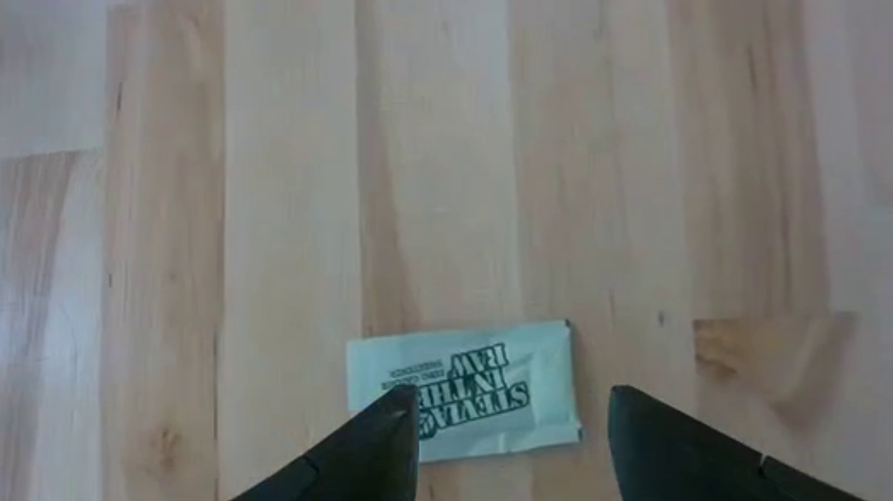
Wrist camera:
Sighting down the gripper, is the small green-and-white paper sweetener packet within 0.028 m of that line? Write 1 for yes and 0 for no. 1
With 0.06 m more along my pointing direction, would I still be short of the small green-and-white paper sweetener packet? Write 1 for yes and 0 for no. 0
